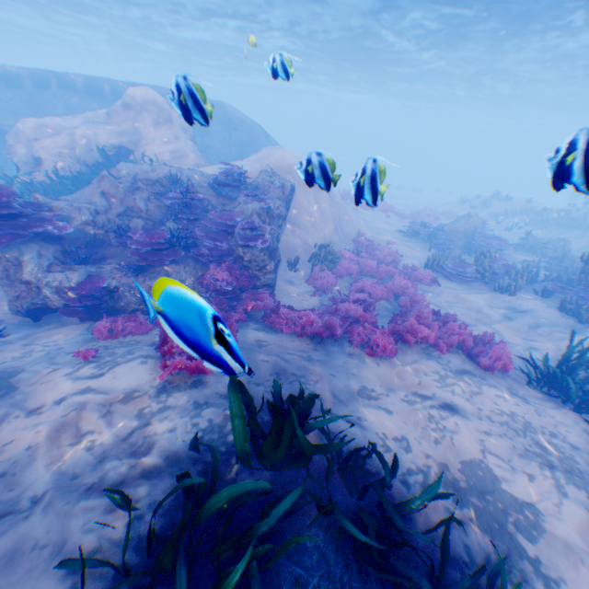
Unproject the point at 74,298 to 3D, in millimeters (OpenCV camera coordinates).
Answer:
(-5154, 97, 6887)

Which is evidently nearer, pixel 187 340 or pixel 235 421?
pixel 187 340

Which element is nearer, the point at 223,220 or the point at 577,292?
the point at 223,220

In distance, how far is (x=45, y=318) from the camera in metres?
7.10

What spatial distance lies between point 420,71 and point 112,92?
3017cm

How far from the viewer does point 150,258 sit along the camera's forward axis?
7.23 meters

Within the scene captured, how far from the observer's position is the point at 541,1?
16016 mm

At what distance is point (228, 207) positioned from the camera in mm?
9914

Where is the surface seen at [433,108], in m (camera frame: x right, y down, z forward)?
(24.63, -33.14, 52.38)

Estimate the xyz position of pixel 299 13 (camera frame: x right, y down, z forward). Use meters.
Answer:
(0.36, -20.17, 21.12)

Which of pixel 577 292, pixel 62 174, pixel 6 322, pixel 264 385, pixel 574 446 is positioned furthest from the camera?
pixel 62 174

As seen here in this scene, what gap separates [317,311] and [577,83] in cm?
4060

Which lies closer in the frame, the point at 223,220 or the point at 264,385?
the point at 264,385

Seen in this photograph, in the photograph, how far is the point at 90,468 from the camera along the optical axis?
3.10 metres

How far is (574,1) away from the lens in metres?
15.6

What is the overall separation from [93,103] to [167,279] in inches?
927

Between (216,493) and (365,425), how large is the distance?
2.58 m

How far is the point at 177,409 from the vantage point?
3.86 meters

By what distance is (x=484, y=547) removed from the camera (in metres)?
3.35

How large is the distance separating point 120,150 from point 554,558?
17.5m

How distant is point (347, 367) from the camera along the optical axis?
18.9ft

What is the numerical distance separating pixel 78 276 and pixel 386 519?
7663 mm

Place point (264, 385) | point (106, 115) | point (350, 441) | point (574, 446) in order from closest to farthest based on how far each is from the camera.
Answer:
point (350, 441) < point (264, 385) < point (574, 446) < point (106, 115)
